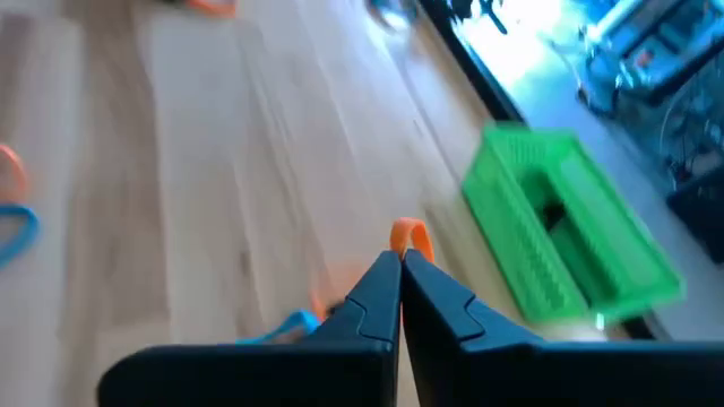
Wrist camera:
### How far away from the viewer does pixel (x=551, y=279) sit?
9.1 inches

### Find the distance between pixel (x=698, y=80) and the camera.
99.0 inches

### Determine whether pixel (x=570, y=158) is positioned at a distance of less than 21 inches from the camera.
yes

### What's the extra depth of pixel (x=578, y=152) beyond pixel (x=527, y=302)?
2.4 inches

